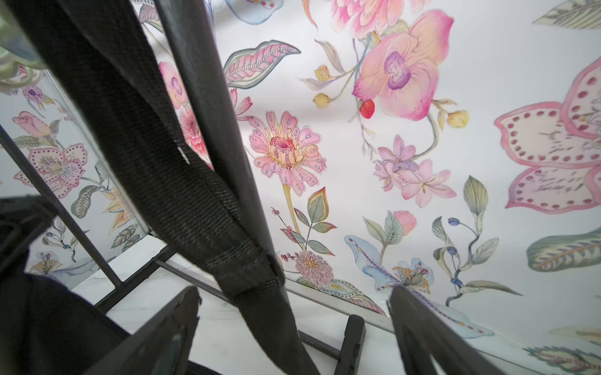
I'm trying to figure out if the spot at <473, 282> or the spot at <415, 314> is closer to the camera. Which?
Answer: the spot at <415, 314>
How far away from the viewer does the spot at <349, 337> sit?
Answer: 13.2 inches
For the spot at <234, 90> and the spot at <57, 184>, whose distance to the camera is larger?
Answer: the spot at <57, 184>
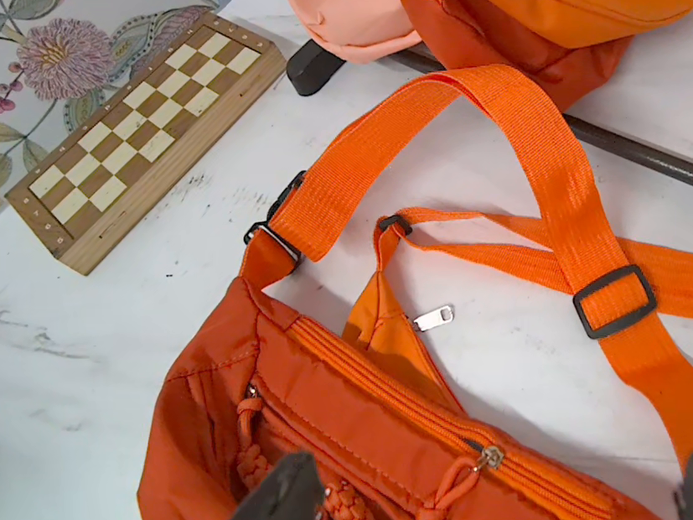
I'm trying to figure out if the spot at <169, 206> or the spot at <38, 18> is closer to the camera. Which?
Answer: the spot at <169, 206>
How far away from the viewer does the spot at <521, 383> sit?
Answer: 12.9 inches
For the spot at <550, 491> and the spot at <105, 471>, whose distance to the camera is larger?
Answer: the spot at <105, 471>
